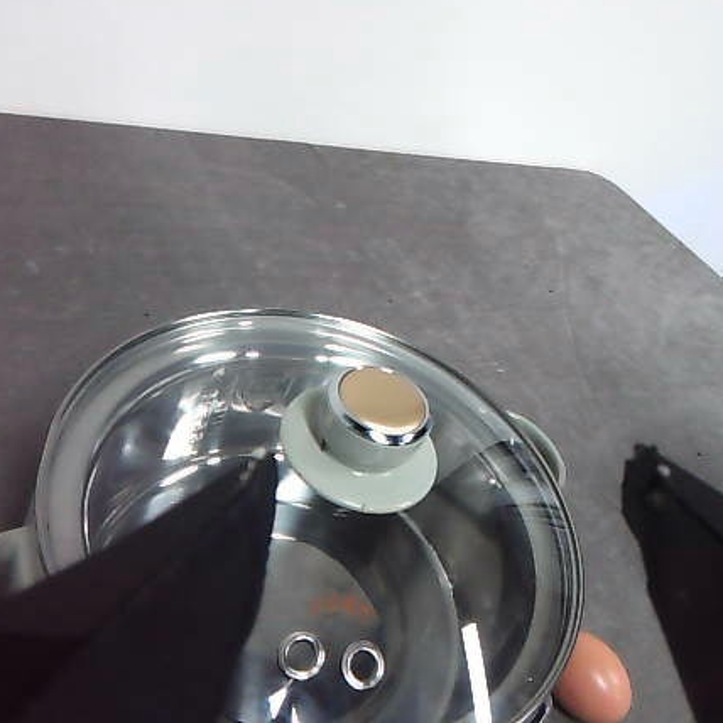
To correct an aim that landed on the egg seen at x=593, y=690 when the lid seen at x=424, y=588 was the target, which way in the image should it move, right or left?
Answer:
left
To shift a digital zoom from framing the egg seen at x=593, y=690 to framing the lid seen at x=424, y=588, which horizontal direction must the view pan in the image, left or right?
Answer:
left
